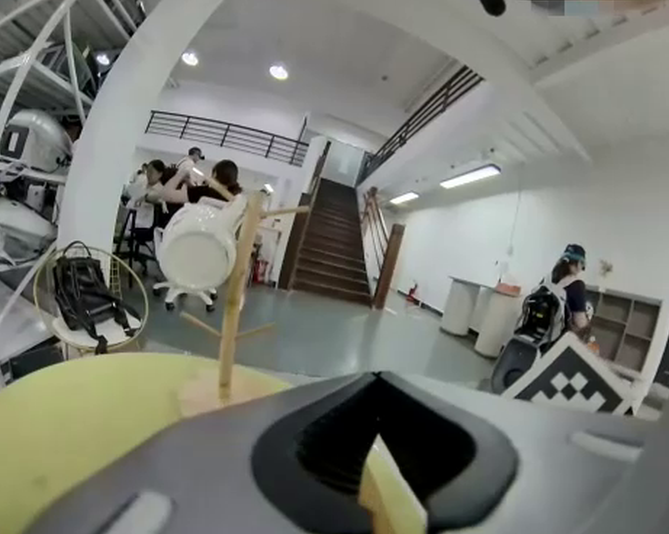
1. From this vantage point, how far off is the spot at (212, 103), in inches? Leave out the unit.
223.2
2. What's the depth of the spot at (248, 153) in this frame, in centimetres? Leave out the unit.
601.1
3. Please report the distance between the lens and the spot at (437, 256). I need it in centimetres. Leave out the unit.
382.7
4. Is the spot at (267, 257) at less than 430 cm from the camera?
yes
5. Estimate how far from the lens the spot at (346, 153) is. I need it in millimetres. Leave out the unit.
7451
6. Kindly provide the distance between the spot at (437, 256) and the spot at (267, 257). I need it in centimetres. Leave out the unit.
297.5
